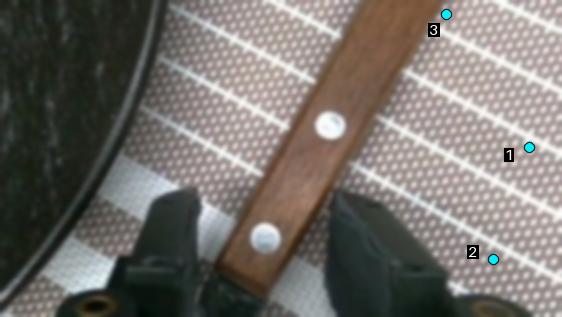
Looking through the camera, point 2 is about 4.6 inches away.
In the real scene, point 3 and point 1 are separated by 1.5 inches, point to point.
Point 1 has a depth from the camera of 4.8 inches.
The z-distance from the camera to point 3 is 5.0 inches.
